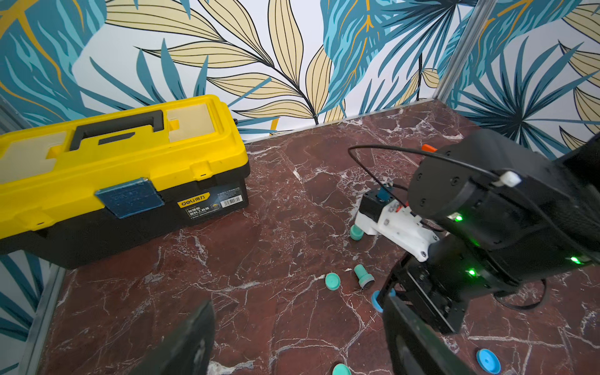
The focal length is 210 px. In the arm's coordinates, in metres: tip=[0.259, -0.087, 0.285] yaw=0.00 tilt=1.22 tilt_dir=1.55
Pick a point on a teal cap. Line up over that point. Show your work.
Teal cap: pixel (332, 279)
Spot straight below the gripper: (288, 368)
Error right in the image ≈ 0.073 m
Error up in the image ≈ 0.115 m
Image right, in the arm's axes = (cos(yaw), sin(yaw)) = (cos(0.00), sin(0.00)) = (1.000, 0.000)
Image up, in the arm's axes = (-sin(yaw), cos(yaw)) = (0.000, 1.000)
Move = error right × image right + error up × image up = 0.073 × (1.000, 0.000) + 0.115 × (0.000, 1.000) = (0.073, 0.115) m
New position = tip + move = (0.259, -0.087) + (0.073, 0.115) = (0.332, 0.028) m
Distance to move = √(0.073² + 0.115²) = 0.136 m
Already lined up (within 0.02 m)? 0.136 ≥ 0.02, so no
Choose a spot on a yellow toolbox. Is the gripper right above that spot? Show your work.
Yellow toolbox: pixel (111, 180)
Spot straight below the gripper: (288, 368)
Error right in the image ≈ -0.256 m
Error up in the image ≈ 0.178 m
Image right, in the arm's axes = (cos(yaw), sin(yaw)) = (cos(0.00), sin(0.00)) = (1.000, 0.000)
Image up, in the arm's axes = (-sin(yaw), cos(yaw)) = (0.000, 1.000)
Move = error right × image right + error up × image up = -0.256 × (1.000, 0.000) + 0.178 × (0.000, 1.000) = (-0.256, 0.178) m
New position = tip + move = (0.259, -0.087) + (-0.256, 0.178) = (0.003, 0.091) m
Distance to move = √((-0.256)² + 0.178²) = 0.312 m
Lined up (within 0.02 m)? 0.312 ≥ 0.02, so no
